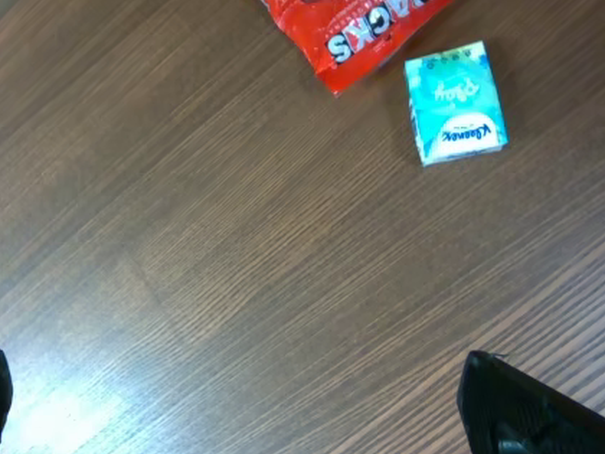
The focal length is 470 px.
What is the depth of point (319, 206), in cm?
36.2
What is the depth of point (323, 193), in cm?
36.2
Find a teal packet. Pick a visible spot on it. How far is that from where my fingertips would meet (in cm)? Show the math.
Where the fingertips would meet: pixel (233, 372), depth ≈ 9.5 cm
Teal packet: pixel (458, 121), depth ≈ 31.4 cm
Ahead = object depth - fingertip depth = 31.4 - 9.5 = 21.9 cm
Right of the fingertips ≈ 15.1 cm
Down from the fingertips ≈ -8.8 cm
Straight-line distance = √(ahead² + right² + down²) = √(21.9² + 15.1² + (-8.8)²) = 28.0 cm
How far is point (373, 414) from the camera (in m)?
0.331
